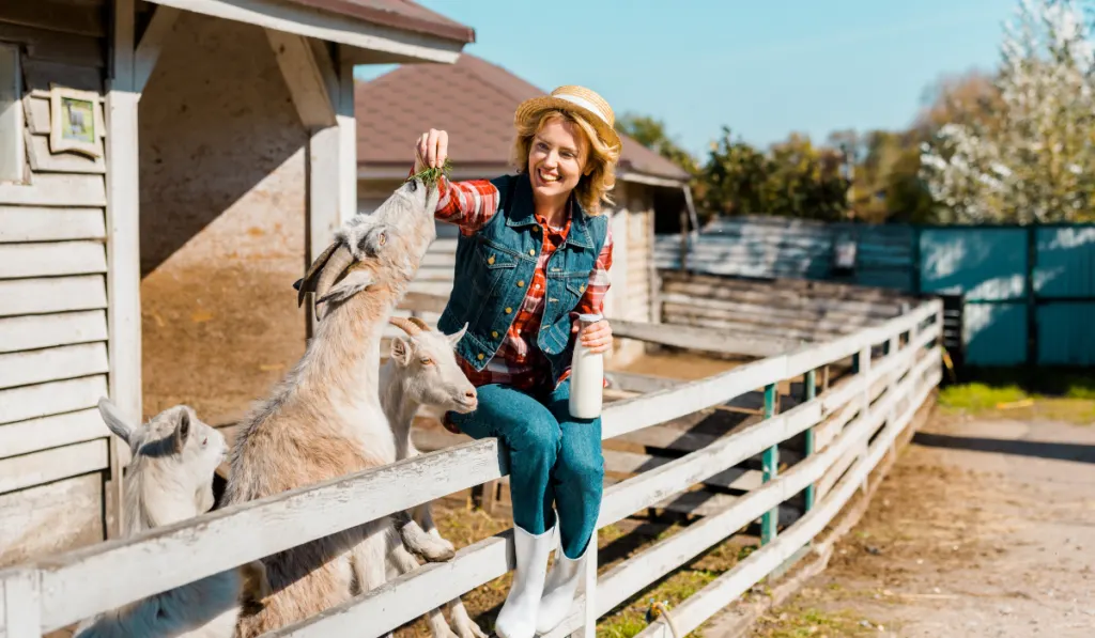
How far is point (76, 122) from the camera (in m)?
5.660
